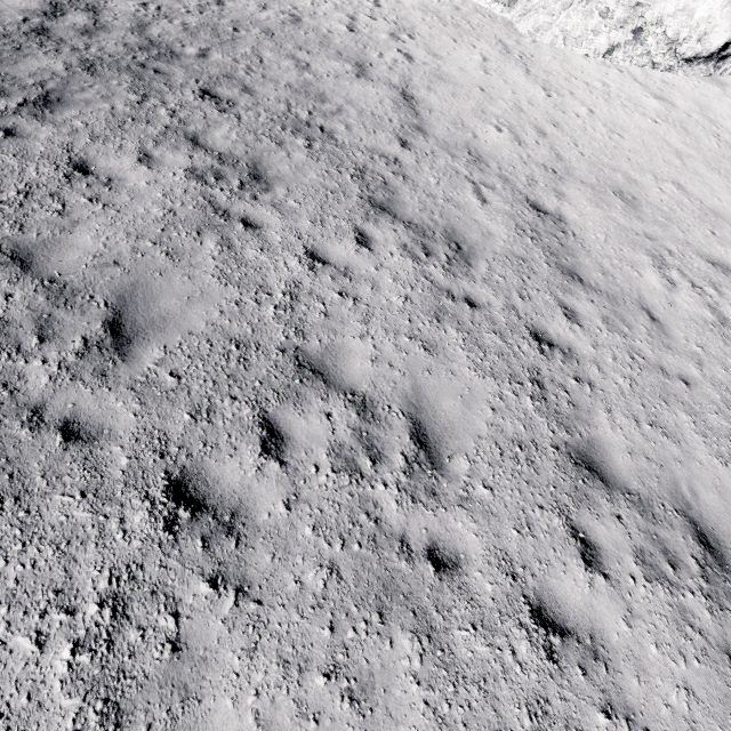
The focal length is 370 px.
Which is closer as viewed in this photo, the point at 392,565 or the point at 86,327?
the point at 392,565

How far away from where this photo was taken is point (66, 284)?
15.5ft

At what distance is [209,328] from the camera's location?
494 centimetres

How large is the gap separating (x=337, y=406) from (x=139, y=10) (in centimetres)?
1411

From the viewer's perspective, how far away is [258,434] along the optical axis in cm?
432

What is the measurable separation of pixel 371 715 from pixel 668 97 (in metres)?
19.4

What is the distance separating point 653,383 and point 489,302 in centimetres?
316

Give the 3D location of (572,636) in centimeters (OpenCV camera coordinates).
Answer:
(226, 295, 398)

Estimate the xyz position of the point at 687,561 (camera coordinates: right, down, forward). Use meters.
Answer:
(4.21, 2.57, 4.79)

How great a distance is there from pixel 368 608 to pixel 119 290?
4919 millimetres

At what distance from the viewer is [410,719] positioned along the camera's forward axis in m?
3.28

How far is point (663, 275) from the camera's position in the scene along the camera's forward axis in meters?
8.12

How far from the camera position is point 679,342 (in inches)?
280

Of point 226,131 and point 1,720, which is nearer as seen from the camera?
point 1,720

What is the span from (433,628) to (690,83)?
2013 centimetres

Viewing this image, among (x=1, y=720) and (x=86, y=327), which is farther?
(x=86, y=327)

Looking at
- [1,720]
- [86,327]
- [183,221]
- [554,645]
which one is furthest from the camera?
[183,221]

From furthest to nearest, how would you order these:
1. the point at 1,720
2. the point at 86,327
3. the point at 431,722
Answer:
the point at 86,327, the point at 431,722, the point at 1,720

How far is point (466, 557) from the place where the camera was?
163 inches

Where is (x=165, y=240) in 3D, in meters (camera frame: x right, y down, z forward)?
(-3.07, -1.91, 5.59)

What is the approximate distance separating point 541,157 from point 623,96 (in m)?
6.43

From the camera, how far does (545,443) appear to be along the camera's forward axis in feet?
17.1

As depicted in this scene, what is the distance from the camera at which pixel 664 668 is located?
13.3 feet
